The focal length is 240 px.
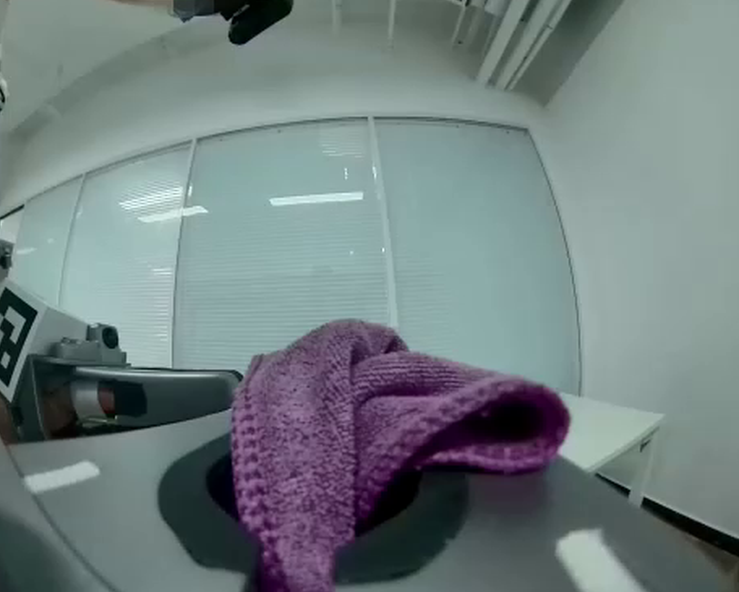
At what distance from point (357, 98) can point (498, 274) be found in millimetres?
1312

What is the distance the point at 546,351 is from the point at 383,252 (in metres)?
1.041

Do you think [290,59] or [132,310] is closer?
[132,310]

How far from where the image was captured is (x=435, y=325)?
1.175m

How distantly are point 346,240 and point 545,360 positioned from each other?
48.93 inches

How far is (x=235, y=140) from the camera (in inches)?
46.14

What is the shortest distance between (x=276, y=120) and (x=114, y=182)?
1300 millimetres

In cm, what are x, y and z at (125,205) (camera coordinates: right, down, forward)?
(-158.5, -59.4, 105.9)

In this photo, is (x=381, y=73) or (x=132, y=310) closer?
(x=132, y=310)

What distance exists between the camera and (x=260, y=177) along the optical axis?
116.3 centimetres

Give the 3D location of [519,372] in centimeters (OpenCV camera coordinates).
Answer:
(78.7, 39.6, 119.4)

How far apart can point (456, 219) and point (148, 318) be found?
1.776 m

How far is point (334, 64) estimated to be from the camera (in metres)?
1.256

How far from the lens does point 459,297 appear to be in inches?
47.21

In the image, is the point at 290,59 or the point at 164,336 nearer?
the point at 164,336

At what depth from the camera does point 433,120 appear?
50.97 inches

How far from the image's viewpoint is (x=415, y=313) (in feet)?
3.844

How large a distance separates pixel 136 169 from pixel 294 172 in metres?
1.196

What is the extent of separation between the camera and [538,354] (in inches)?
47.77

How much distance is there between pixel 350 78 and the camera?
49.38 inches

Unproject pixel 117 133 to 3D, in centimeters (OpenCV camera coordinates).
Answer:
(-195.0, -129.9, 106.3)
